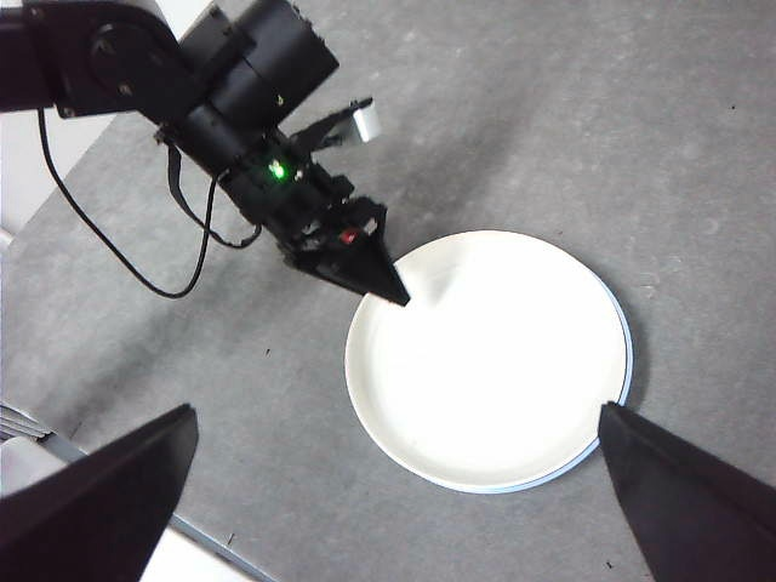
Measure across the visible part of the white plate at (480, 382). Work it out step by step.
Physical size ≈ 19.9 cm
Edges: (416, 473), (557, 249)
Apparent size = √((557 - 416)² + (473 - 249)²) = 265 px
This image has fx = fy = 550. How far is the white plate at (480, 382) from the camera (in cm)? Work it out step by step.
Distance = focal length × physical size / apparent size = 550 × 19.9 / 265 = 41.3 cm
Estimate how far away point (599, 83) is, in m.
0.532
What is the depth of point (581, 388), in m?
0.388
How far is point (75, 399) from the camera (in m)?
0.554
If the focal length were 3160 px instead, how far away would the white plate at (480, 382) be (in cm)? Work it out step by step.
Distance = focal length × physical size / apparent size = 3160 × 19.9 / 265 = 237.3 cm
